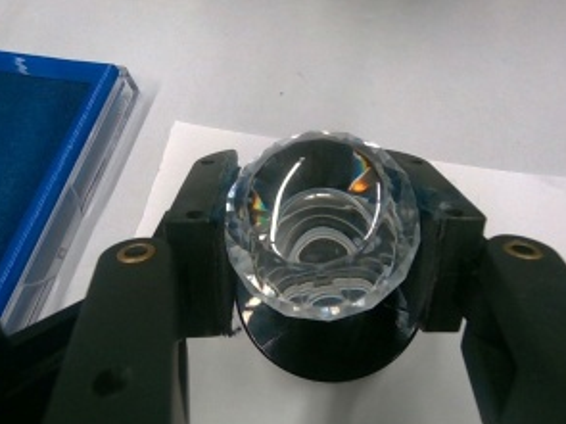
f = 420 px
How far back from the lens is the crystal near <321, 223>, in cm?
It's 9.4 cm away.
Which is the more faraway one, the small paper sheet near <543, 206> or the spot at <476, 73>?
The spot at <476, 73>, it's more distant.
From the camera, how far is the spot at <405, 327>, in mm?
Depth: 98 mm.
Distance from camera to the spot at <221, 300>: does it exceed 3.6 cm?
Yes.
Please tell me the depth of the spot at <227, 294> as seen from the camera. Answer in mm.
Close to 89 mm.
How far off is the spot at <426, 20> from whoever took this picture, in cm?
Close to 16.5 cm.
